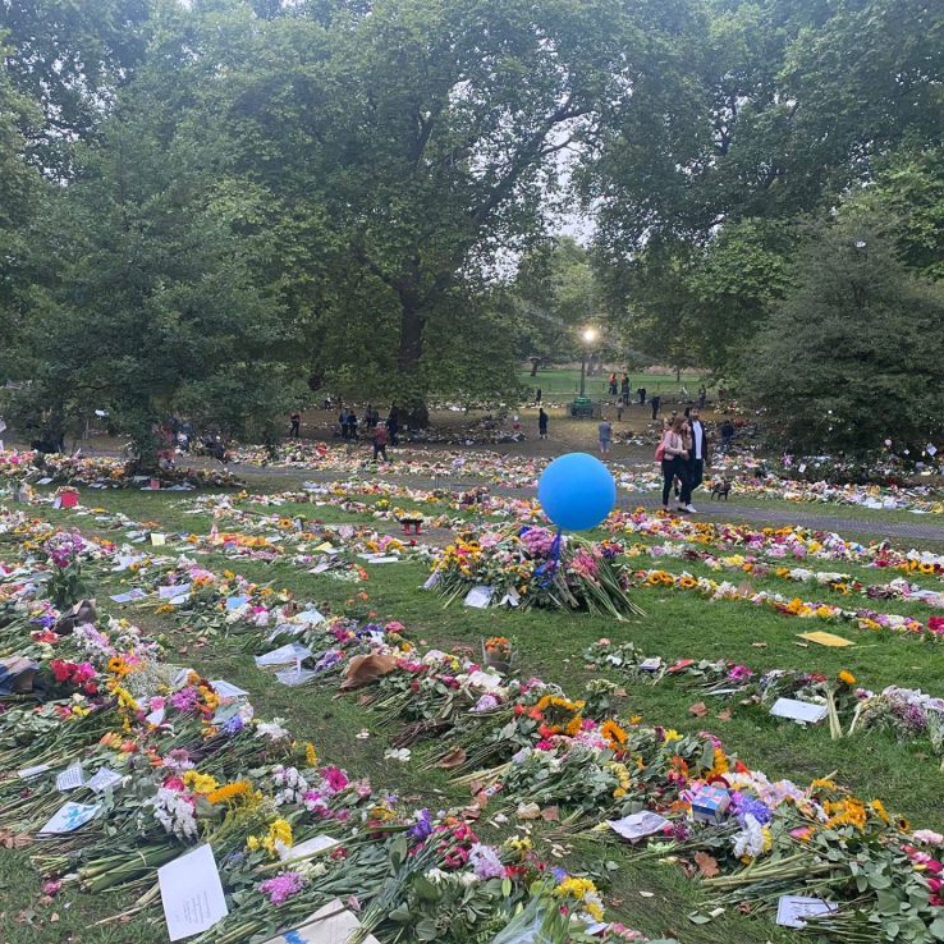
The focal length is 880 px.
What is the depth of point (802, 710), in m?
5.688
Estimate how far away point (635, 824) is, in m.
4.258
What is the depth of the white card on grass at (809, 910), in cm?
359.8
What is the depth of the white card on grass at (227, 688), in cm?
598.2
